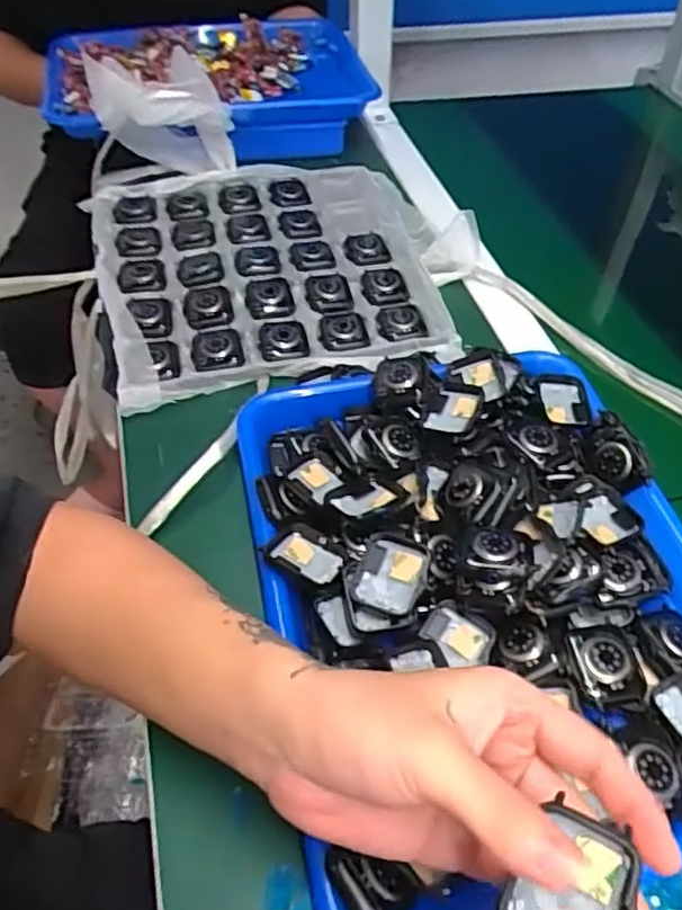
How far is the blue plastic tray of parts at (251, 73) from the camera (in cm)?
82.6
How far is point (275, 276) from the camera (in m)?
0.617
